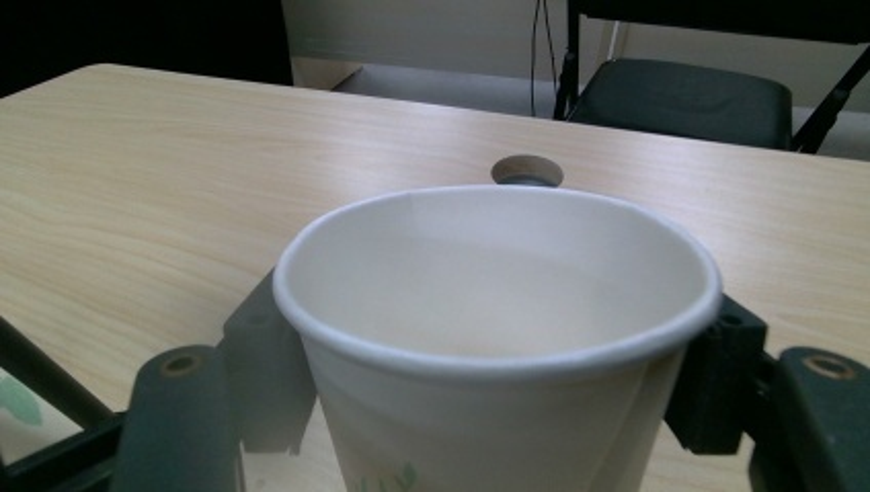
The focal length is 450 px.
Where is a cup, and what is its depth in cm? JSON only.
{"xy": [497, 308], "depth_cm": 11.3}
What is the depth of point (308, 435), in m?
0.177
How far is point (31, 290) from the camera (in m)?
0.248
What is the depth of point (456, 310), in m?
0.114
